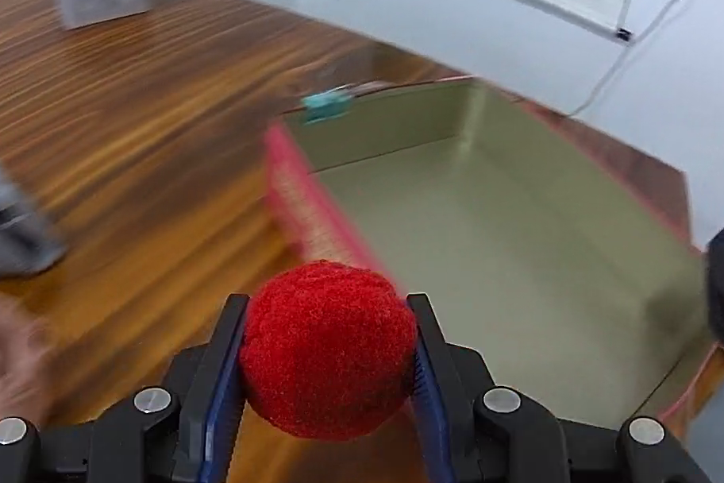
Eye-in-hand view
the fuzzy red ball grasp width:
1.3 inches
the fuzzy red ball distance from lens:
3.6 inches
